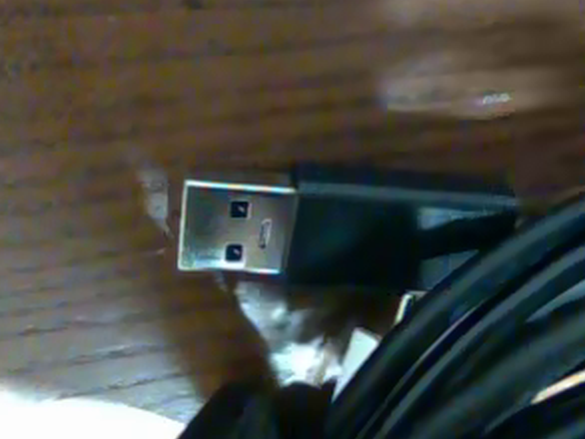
How long is the USB plug at pixel (326, 224) from one end to the other (meters)?
=> 0.039
Give me the range from the camera to the USB plug at pixel (326, 224). (in meters)
=> 0.078
